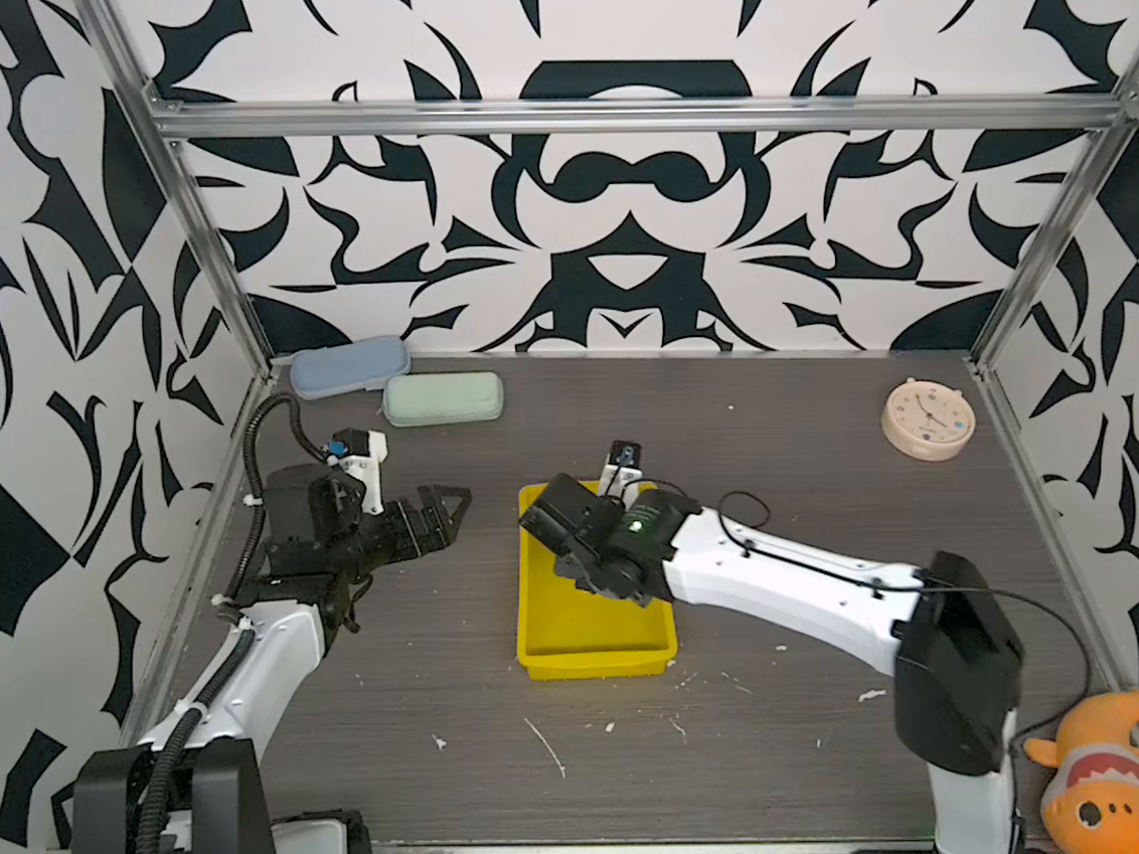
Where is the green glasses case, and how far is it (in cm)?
(410, 402), 114.5 cm
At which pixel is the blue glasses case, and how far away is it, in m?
(366, 364), 1.183 m
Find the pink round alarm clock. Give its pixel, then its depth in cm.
(927, 420), 112.2 cm
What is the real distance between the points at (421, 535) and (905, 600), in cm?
47.3
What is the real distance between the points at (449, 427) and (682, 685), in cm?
51.2
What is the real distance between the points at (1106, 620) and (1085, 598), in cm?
3.5
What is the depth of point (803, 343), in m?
1.27
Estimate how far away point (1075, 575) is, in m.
1.04
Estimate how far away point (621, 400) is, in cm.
116.0
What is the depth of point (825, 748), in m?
0.85
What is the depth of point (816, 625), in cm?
53.5
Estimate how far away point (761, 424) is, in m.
1.14
